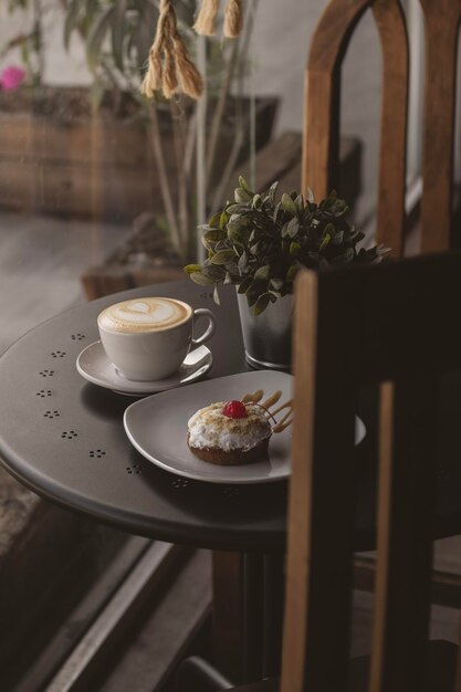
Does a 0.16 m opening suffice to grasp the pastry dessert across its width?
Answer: Yes
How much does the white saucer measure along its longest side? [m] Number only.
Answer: 0.15
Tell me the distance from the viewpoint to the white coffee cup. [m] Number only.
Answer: 1.75
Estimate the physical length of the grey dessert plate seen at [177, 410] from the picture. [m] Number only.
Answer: 0.25
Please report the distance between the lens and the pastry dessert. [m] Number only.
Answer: 1.62
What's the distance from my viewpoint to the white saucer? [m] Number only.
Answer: 1.77
